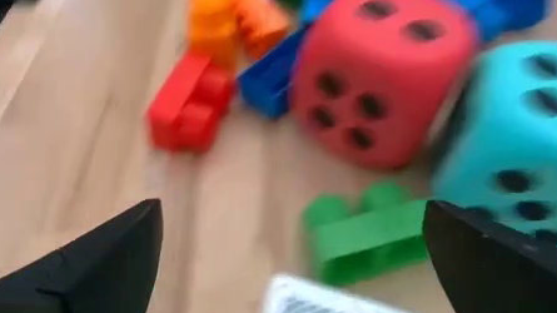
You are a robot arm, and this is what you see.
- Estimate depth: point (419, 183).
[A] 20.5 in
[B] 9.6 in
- B
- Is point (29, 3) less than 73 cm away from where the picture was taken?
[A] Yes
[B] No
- A
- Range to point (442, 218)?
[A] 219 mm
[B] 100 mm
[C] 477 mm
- B
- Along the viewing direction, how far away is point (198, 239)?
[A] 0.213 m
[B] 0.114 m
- A
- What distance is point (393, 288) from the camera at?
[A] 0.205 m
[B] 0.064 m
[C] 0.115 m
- A
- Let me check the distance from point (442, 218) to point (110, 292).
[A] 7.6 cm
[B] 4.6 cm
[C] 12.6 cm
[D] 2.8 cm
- A
